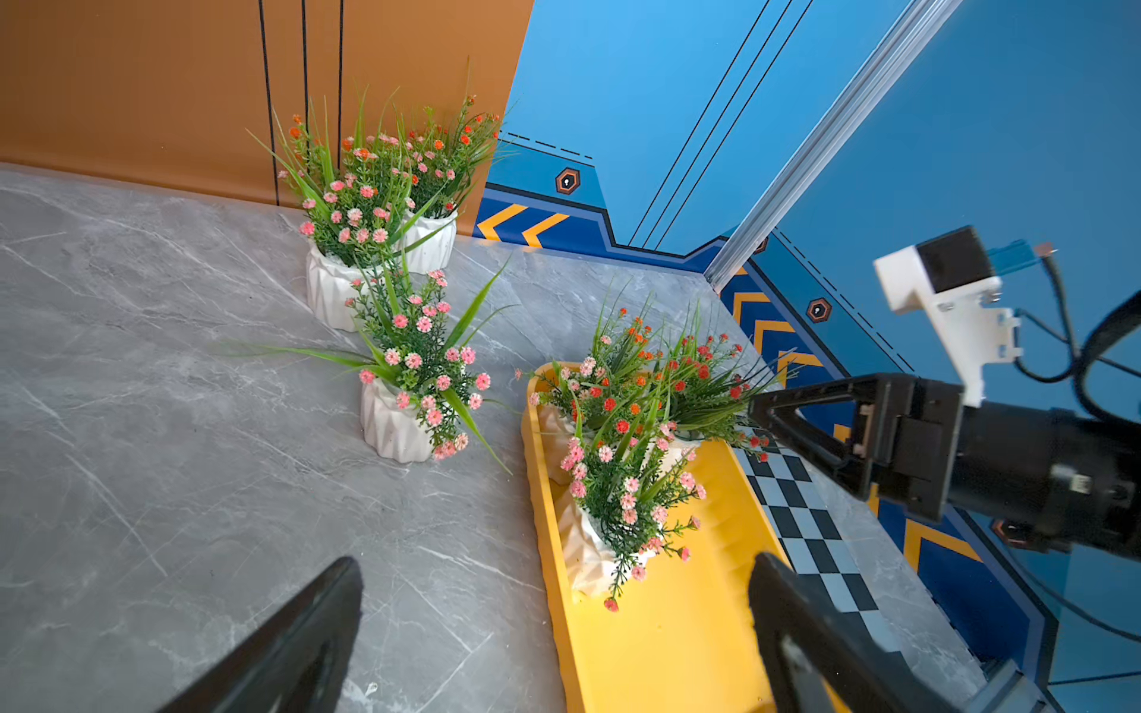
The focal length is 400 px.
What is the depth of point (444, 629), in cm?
31.5
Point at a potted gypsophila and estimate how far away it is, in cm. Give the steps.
Position in the image: (615, 528)
Opposite edges: (559, 518), (695, 481)
Apparent size = √((695 − 559)² + (518 − 481)²) = 141 px
Physical size ≈ 11.9 cm
Distance = focal length × physical size / apparent size = 400 × 11.9 / 141 = 33.8 cm
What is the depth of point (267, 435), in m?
0.351
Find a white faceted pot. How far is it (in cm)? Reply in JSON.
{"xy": [398, 437], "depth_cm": 35.2}
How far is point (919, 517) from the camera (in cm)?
20.3
